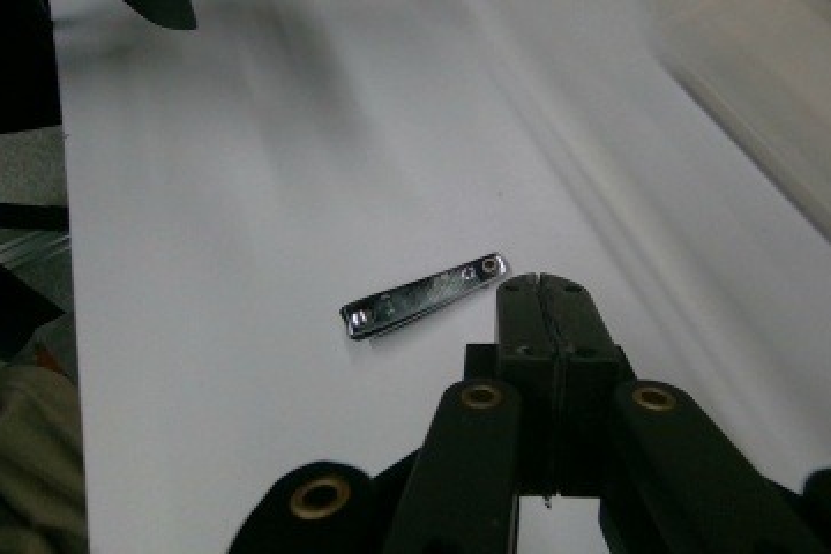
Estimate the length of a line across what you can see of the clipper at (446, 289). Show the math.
True size ~ 5.7 cm
Opposite edges: (347, 325), (506, 269)
Apparent size = sqrt((506 - 347)**2 + (325 - 269)**2) = 169 px
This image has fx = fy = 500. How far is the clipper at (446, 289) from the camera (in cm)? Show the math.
Depth = focal length * true size / apparent size = 500 * 5.7 / 169 = 16.9 cm
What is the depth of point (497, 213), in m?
0.19
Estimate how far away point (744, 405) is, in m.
0.15
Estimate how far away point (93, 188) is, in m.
0.24
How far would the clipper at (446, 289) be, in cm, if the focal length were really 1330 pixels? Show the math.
Depth = focal length * true size / apparent size = 1330 * 5.7 / 169 = 44.9 cm
